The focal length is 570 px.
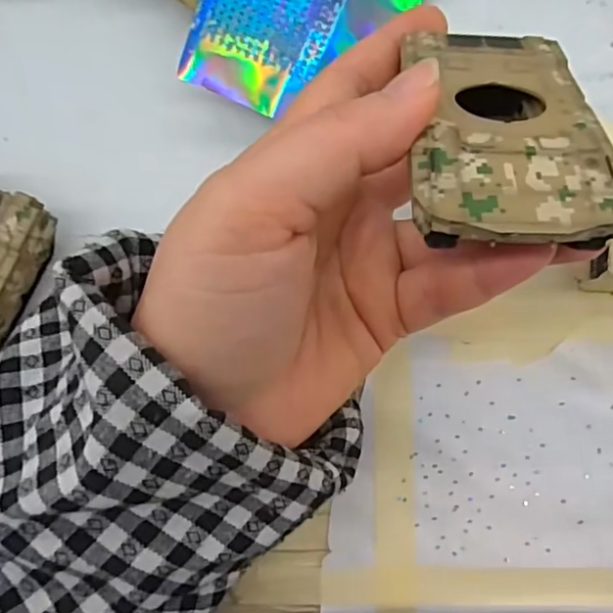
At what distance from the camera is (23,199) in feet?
0.784

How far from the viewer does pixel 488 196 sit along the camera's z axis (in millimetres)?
124

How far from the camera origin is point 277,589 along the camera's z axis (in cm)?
21.7

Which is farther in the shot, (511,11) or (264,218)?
(511,11)

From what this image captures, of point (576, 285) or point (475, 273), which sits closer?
point (475, 273)

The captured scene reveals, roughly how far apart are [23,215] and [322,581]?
0.177 m

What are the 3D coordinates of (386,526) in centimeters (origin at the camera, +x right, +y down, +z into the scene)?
(3.2, 8.6, 21.4)

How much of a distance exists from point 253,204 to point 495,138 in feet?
0.196

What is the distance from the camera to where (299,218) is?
13.4 cm

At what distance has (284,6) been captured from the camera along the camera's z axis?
0.236m

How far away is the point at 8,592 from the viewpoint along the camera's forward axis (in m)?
0.151

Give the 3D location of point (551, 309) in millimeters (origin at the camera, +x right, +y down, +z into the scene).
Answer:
(99, 2, 215)

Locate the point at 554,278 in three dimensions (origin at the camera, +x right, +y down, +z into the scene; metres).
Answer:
(0.100, -0.011, 0.217)

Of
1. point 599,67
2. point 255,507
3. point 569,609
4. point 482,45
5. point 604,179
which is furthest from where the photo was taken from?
point 599,67

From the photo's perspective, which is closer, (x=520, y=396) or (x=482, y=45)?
(x=482, y=45)

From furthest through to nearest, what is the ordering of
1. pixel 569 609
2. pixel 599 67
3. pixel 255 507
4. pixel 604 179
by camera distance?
pixel 599 67
pixel 569 609
pixel 255 507
pixel 604 179

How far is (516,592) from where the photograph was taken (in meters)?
0.201

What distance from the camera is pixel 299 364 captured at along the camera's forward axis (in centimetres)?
16.5

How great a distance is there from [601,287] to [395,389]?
3.63 inches

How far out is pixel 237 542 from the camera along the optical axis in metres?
0.145

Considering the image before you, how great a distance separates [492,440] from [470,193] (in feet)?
0.404

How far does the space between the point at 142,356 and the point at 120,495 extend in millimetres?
32

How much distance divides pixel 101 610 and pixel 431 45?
18.0 centimetres
